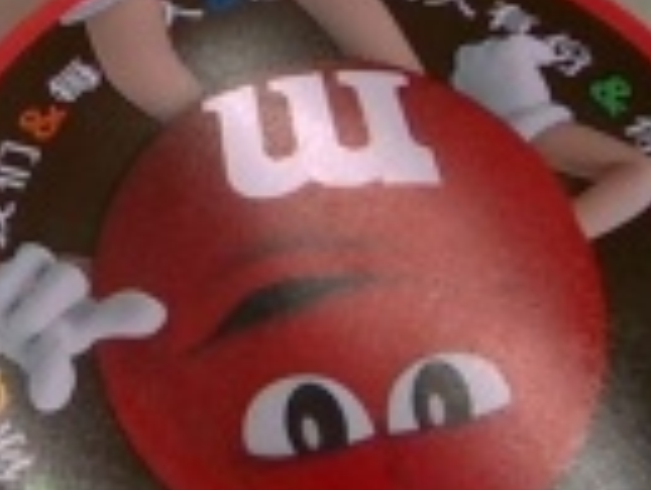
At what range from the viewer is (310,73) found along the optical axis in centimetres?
7.2

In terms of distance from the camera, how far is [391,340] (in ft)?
0.210

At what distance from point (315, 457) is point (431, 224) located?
0.016 metres

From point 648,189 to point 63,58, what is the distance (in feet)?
0.127

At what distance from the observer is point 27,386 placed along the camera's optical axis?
0.205 feet

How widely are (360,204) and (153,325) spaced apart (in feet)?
0.047

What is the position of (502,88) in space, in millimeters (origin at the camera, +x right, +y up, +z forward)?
(11, 10, 73)

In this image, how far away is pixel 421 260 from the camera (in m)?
0.066

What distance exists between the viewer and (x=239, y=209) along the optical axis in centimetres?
6.6

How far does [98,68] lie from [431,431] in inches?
1.25

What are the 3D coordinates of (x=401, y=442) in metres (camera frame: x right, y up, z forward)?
(0.004, -0.011, 0.062)

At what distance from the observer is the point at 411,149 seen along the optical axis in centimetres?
6.9

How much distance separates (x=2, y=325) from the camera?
64 mm

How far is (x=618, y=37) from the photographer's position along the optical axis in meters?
0.076

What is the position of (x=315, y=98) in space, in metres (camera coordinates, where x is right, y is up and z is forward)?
(-0.001, 0.009, 0.071)

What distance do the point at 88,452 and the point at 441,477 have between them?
20 millimetres

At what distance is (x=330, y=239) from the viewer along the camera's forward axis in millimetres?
66
